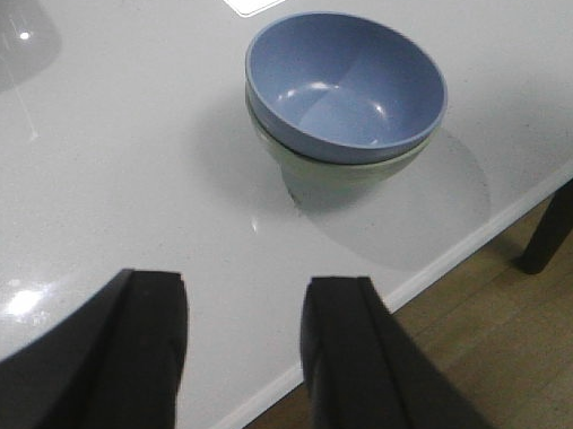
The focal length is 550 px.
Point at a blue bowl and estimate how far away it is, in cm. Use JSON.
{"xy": [343, 89], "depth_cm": 42.7}
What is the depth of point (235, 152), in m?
0.42
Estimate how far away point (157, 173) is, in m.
0.41
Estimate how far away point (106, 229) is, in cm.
38.3
